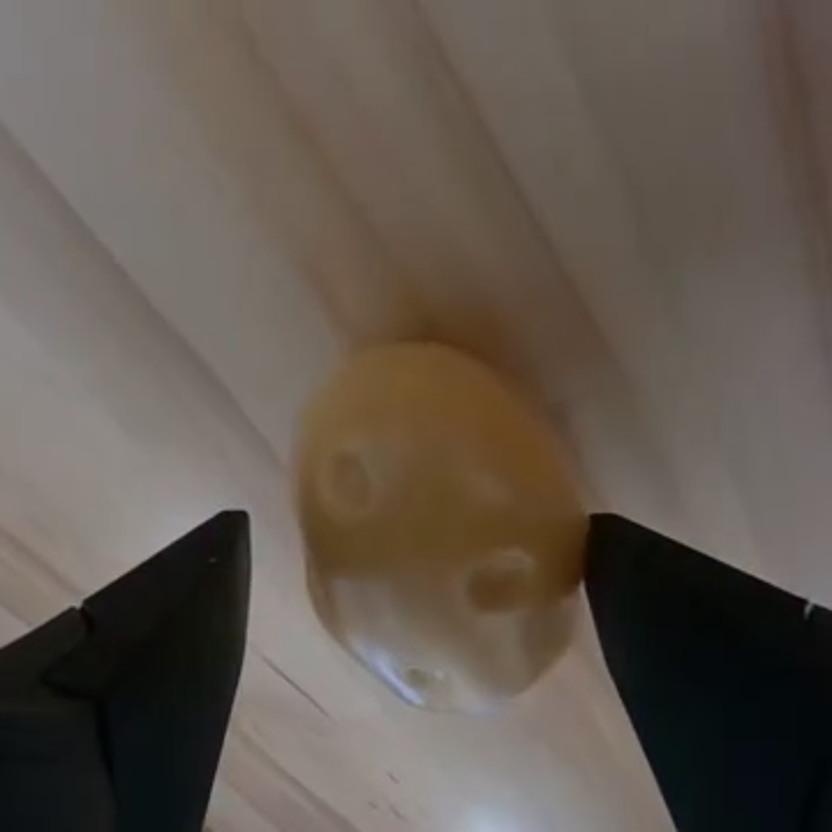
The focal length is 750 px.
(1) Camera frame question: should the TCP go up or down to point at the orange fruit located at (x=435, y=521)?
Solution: up
